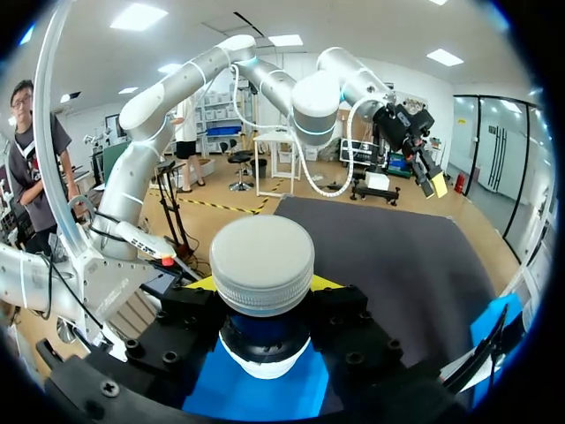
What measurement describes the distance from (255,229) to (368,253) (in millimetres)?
381

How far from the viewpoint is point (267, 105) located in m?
3.63

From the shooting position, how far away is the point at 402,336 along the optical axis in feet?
0.62

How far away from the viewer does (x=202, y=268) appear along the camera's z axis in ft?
4.21

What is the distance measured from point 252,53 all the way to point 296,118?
329 millimetres

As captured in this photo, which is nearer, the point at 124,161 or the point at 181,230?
the point at 124,161

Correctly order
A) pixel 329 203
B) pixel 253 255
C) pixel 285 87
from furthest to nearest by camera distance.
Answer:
pixel 329 203 > pixel 285 87 > pixel 253 255

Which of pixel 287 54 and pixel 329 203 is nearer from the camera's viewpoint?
pixel 329 203

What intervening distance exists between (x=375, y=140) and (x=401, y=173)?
5.427 feet

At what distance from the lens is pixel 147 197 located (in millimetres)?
2377

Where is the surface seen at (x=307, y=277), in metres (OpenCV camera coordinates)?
(0.015, 0.030, 0.074)

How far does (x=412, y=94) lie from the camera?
8.807 feet

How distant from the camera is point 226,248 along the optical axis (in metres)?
0.08

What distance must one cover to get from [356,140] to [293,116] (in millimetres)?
3496

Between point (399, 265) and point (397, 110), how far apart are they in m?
0.32

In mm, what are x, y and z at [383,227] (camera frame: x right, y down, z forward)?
(311, 57, 455)

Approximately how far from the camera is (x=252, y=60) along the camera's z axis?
18.07 inches

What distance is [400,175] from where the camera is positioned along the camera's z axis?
123.31 inches

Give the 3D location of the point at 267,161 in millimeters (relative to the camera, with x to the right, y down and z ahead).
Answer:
(-78, -791, 3173)

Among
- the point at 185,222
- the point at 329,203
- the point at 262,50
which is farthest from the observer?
the point at 262,50

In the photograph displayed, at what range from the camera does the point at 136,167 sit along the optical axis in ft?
1.19

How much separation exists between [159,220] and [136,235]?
1815 mm

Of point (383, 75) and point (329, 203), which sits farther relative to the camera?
point (383, 75)
